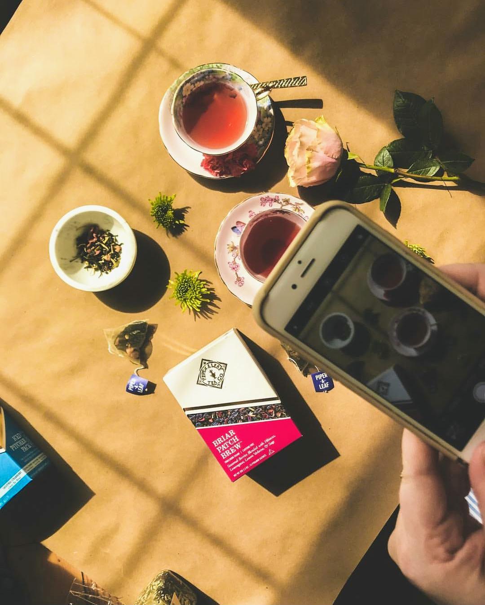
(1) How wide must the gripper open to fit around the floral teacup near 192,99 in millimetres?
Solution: 101 millimetres
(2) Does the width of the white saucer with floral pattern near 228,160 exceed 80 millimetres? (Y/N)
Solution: Y
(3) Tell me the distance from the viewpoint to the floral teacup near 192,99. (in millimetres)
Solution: 737 millimetres
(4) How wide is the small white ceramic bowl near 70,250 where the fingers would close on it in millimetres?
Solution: 106 millimetres
